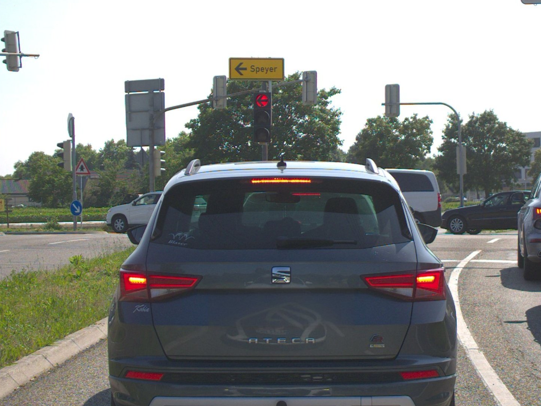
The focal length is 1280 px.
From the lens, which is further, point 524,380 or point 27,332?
point 27,332

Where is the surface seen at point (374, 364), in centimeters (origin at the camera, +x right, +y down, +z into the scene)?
(49, 75, 601)

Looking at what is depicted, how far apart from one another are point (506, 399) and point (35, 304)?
20.3ft

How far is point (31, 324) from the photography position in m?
11.5

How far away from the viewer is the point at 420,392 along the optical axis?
602 centimetres

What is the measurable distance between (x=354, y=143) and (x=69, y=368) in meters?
62.8

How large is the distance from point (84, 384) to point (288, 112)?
197 feet

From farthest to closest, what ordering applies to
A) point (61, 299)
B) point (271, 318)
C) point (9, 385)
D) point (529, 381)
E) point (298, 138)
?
point (298, 138)
point (61, 299)
point (529, 381)
point (9, 385)
point (271, 318)

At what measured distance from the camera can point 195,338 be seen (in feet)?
19.9

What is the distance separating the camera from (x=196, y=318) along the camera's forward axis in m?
6.06

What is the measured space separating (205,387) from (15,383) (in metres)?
3.39

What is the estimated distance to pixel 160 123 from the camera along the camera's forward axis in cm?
5452

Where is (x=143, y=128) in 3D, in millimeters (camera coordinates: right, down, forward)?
(-5460, -3192, 55062)

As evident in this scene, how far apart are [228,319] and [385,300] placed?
79cm

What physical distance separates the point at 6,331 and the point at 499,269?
1183 cm

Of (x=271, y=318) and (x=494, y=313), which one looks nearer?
(x=271, y=318)

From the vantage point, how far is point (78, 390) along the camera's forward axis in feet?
30.0

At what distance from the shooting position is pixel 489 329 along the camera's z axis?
1267cm

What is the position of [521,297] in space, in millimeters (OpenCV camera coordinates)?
(3124, 1177, 15960)

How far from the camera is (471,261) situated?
23.1 m

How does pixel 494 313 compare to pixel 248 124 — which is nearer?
pixel 494 313

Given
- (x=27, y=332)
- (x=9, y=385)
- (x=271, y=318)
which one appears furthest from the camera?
(x=27, y=332)

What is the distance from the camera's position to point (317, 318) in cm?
604
